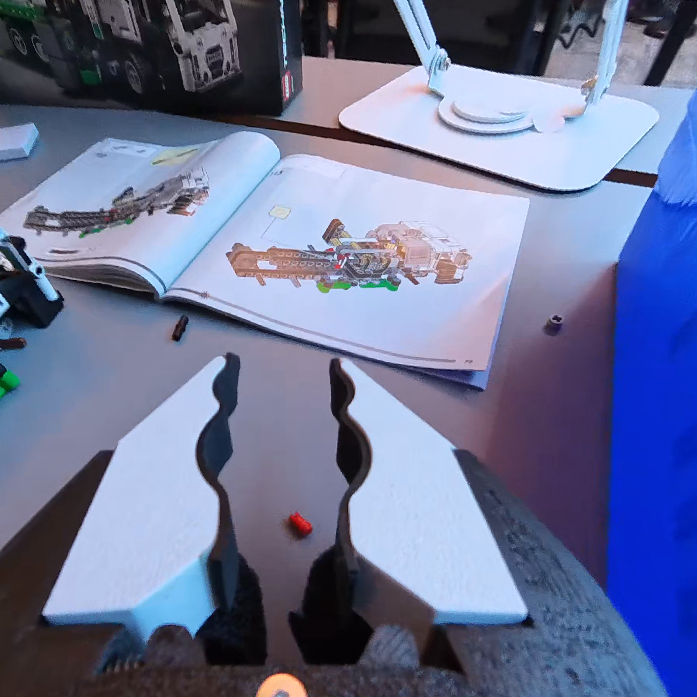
Measured from the camera, the farther of the point at x=469, y=40 and the white stand seen at x=498, y=132 is the point at x=469, y=40.
Seen from the camera, the point at x=541, y=52 lies at a depth of 1.26 m.
The white stand seen at x=498, y=132 and the small black pin seen at x=180, y=327 sit about 0.31 m from each other.
The actual distance between the point at x=469, y=40 and the point at x=534, y=85 is close to 0.90 m.
Of the point at x=656, y=486 and the small black pin seen at x=180, y=327, the one in front from the camera's view is the point at x=656, y=486.
Out of the point at x=534, y=85 and the point at x=54, y=516, the one further from the camera is the point at x=534, y=85.
The depth of the point at x=27, y=178 is 0.37 m.
Along the camera's viewing axis, the point at x=178, y=77 is 0.43 m out.
